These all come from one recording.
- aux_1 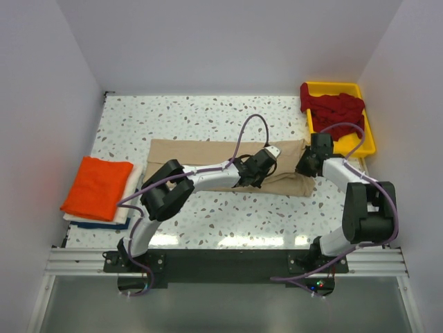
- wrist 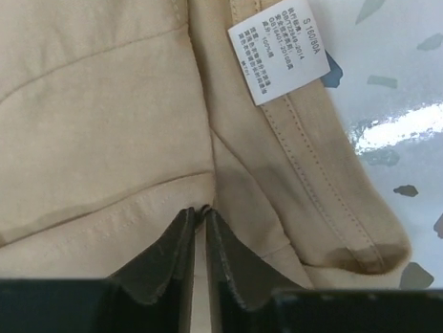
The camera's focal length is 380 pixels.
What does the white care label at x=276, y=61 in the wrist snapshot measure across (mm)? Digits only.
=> 30
